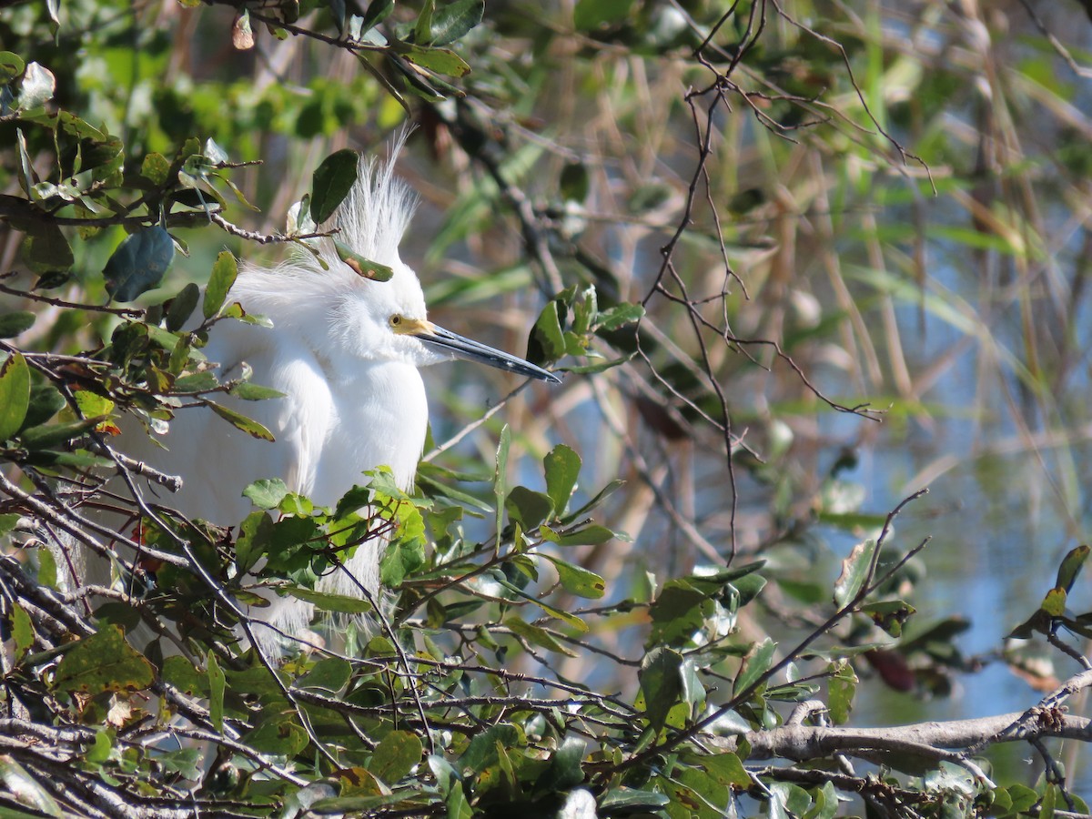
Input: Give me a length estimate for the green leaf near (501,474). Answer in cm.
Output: 5.0 centimeters.
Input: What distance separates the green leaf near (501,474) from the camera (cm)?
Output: 76.7 centimeters.
